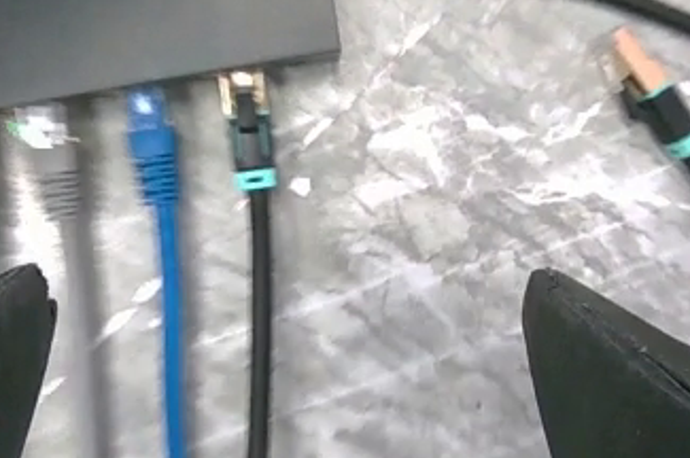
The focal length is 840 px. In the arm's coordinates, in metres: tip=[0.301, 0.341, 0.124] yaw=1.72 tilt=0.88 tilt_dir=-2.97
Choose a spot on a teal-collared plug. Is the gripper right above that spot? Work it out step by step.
Teal-collared plug: pixel (243, 90)
Spot straight below the gripper: (306, 249)
Gap right in the image ≈ -0.017 m
Gap up in the image ≈ 0.046 m
Image right, in the arm's axes = (cos(yaw), sin(yaw)) = (cos(1.72), sin(1.72)) = (-0.149, 0.989)
Image up, in the arm's axes = (-sin(yaw), cos(yaw)) = (-0.989, -0.149)
Move = gap right × image right + gap up × image up = -0.017 × (-0.149, 0.989) + 0.046 × (-0.989, -0.149) = (-0.043, -0.024) m
Goal = tip + move = (0.301, 0.341) + (-0.043, -0.024) = (0.258, 0.317) m
Distance to move = √((-0.043)² + (-0.024)²) = 0.049 m
Lined up (within 0.02 m)? 0.049 ≥ 0.02, so no
